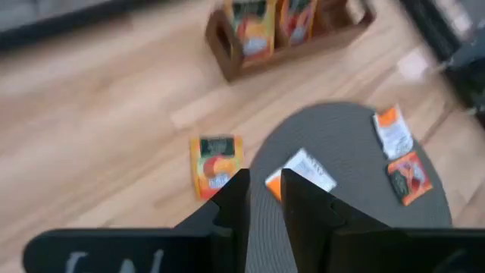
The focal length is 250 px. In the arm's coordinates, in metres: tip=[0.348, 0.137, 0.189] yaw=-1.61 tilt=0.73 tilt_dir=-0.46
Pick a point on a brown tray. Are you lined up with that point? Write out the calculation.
Brown tray: at (336, 17)
Spot straight below the gripper: (196, 203)
Gap right in the image: about 0.208 m
Gap up in the image: about 0.302 m
Image right, in the arm's axes = (cos(yaw), sin(yaw)) = (cos(-1.61), sin(-1.61)) = (-0.039, -0.999)
Image up, in the arm's axes = (-sin(yaw), cos(yaw)) = (0.999, -0.039)
Move = gap right * image right + gap up * image up = 0.208 * (-0.039, -0.999) + 0.302 * (0.999, -0.039) = (0.294, -0.220) m
Target = tip + move = (0.348, 0.137) + (0.294, -0.220) = (0.642, -0.083) m
Length of the move = sqrt(0.294^2 + (-0.220)^2) = 0.367 m
Lined up (within 0.02 m)? 0.367 >= 0.02, so no
